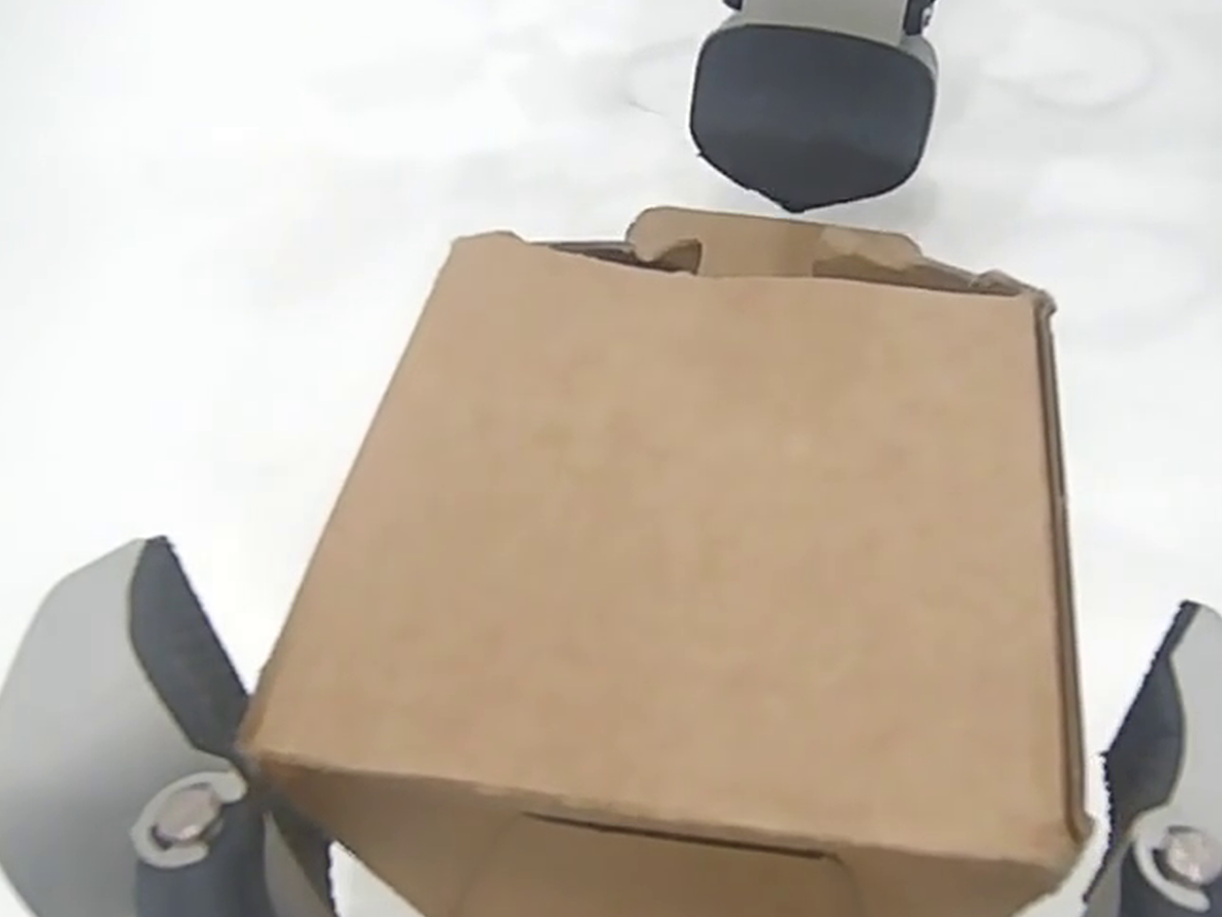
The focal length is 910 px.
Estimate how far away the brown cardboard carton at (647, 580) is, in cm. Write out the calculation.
Physical size ≈ 8.3 cm
Edge pixels: (323, 536), (1073, 639)
Apparent size = sqrt((1073 - 323)^2 + (639 - 536)^2) = 757 px
Depth = focal length * physical size / apparent size = 910 * 8.3 / 757 = 10.0 cm
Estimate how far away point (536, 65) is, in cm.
30.5
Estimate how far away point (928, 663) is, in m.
0.092
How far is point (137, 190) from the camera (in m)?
0.271
